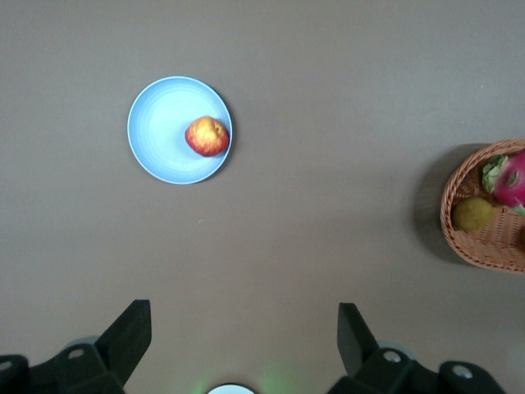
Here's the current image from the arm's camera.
In this photo, the way the wicker basket at (496, 248) must go, left or right, to reach the apple is left.
The way the apple must go, vertically in the frame, to land at the wicker basket at (496, 248) is down.
